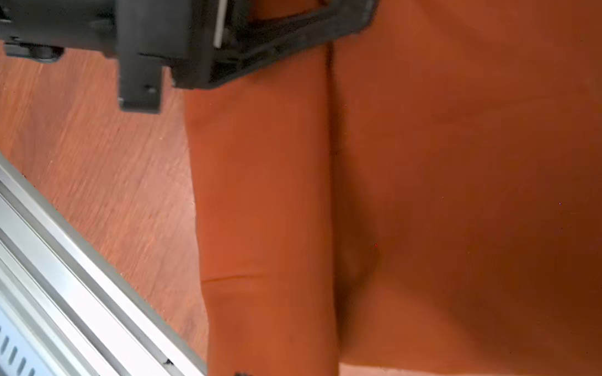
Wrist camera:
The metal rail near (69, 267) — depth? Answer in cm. 23.4 centimeters
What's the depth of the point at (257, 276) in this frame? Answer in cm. 16.0 centimeters
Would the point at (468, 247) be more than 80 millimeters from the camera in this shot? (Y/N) Y
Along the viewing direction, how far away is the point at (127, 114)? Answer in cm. 21.3 centimeters
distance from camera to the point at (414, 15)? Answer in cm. 16.6 centimeters
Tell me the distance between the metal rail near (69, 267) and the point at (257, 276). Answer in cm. 16.0 centimeters
